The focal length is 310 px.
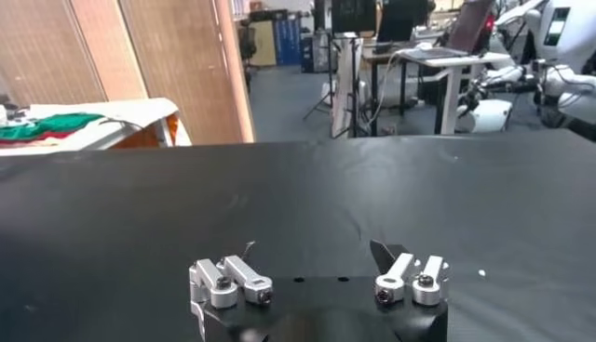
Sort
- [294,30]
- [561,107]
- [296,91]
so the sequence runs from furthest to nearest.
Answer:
[294,30] → [296,91] → [561,107]

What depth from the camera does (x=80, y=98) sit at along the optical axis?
83.27 inches

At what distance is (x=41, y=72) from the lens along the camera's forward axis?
198.1 centimetres

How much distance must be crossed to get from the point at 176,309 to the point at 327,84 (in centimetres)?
405.0

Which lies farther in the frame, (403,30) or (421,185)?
(403,30)

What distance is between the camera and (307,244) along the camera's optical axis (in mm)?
373

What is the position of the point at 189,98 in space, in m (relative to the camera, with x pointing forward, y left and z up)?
(1.971, 0.714, 0.507)

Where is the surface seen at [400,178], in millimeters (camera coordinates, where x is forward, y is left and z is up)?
(491, -162, -4)

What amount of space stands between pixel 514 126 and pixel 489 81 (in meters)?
1.32

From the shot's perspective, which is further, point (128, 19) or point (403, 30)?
point (403, 30)

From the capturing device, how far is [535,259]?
12.51 inches

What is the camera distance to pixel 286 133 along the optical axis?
3260 millimetres

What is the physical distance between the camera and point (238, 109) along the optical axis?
6.439 ft

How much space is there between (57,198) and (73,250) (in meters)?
0.20

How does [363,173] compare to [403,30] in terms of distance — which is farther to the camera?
[403,30]

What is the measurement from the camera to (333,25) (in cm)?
214.8

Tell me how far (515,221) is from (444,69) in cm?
135.7

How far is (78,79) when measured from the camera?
6.775 feet

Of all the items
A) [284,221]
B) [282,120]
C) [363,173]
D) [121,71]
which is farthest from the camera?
[282,120]

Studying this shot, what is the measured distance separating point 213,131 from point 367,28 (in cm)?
124.4

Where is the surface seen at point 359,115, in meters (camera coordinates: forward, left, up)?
(2.424, -0.473, 0.482)

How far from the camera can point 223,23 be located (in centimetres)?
165.5

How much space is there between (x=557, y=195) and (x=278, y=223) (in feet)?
1.26
